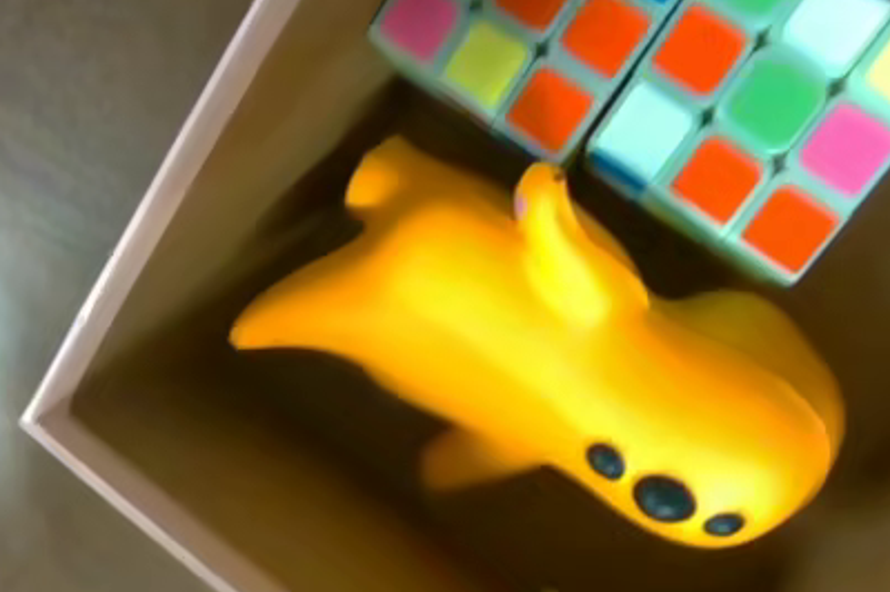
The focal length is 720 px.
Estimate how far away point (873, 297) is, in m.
0.20
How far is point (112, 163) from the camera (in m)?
0.26
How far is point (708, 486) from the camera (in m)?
0.17
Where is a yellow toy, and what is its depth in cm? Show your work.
Pixel: (668, 397)
Edge pixels: (356, 241), (788, 515)
Span in the image = √((788 - 356)² + (515 - 241)²) = 512 px
Real span ≈ 12.1 cm
Distance from the camera = focal length · real span / span in the image = 720 · 12.1 / 512 = 17.0 cm
